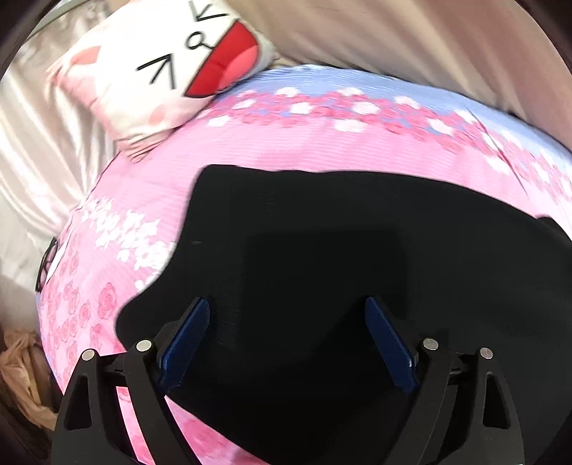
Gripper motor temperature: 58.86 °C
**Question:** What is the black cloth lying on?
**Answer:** A pink floral bedsheet.

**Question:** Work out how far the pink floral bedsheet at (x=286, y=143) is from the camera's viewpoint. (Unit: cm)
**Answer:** 22.6

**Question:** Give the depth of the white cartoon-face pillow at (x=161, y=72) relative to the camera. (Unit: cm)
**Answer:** 22.9

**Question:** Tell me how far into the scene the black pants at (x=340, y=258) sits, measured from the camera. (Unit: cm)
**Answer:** 12.5

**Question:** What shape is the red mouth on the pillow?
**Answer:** It is roughly a half circle.

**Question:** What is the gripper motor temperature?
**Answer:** 58.86 °C

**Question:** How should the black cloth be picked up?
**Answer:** Pinch an edge and lift gently.

